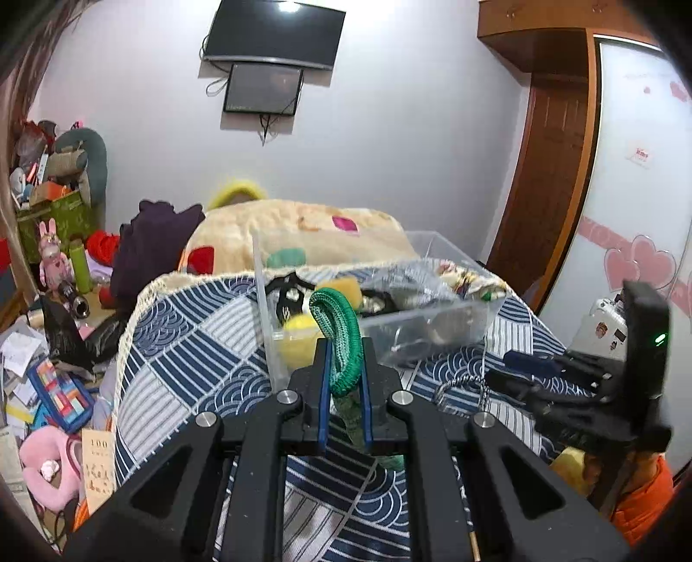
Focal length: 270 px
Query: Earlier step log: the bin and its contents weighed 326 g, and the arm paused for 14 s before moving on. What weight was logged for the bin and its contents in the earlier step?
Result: 326 g
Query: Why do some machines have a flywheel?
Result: A flywheel stores rotational energy and helps keep the machine's speed steady.
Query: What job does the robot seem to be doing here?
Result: Moving a green knitted item at a clear bin
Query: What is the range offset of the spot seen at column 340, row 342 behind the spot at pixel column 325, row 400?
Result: 3.4 centimetres
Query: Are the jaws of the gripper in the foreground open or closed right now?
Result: They are nearly closed, with a green knitted item between them.
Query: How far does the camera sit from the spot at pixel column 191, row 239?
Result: 61.9 centimetres
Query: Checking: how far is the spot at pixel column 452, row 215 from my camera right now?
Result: 201.1 centimetres
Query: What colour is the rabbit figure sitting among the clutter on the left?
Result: Pink
